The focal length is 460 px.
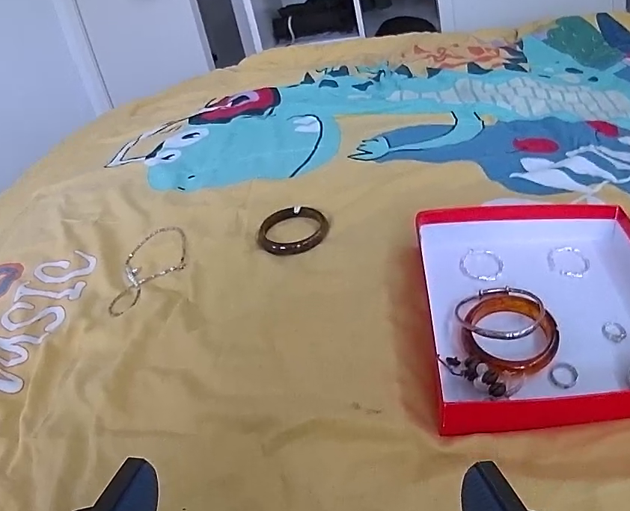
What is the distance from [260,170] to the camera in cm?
63.0

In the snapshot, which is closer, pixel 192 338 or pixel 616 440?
pixel 616 440

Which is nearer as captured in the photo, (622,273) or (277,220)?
(622,273)

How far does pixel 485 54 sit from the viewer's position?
960mm

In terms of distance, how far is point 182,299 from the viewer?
1.425 feet

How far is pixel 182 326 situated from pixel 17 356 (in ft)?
0.644

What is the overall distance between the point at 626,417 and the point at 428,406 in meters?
0.141

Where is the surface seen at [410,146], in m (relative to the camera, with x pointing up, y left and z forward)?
(0.151, -0.127, 0.606)

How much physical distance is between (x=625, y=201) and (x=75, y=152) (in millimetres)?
1092

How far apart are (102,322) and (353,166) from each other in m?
0.354

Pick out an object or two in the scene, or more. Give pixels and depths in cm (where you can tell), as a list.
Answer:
- red box [577, 413]: 24.4 cm
- gold chain [150, 271]
- amber bangle [517, 357]
- silver bangle [502, 323]
- dark bangle [294, 231]

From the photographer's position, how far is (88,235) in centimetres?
58.5

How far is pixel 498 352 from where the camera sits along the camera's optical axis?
1.010ft

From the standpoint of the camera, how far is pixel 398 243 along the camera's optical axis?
43.9 centimetres

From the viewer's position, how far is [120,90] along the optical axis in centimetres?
226.4

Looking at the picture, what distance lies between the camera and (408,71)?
0.915 metres

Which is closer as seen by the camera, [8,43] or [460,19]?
[460,19]

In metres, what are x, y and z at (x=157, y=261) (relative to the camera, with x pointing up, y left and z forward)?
(-0.003, 0.177, 0.501)
